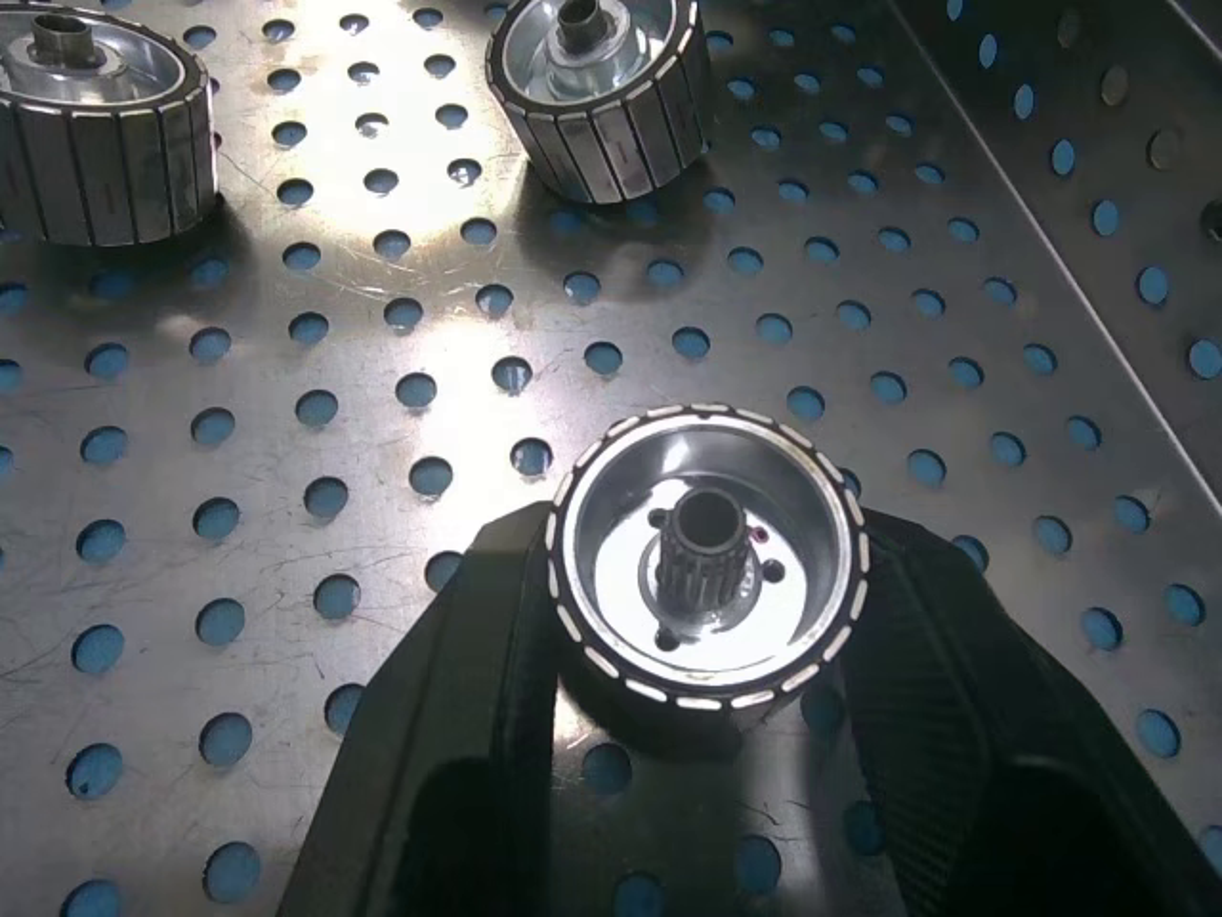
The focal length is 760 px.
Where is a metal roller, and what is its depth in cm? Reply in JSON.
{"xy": [600, 81], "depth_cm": 12.1}
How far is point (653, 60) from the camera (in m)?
0.119
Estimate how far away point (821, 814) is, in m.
0.092
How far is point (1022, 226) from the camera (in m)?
0.142
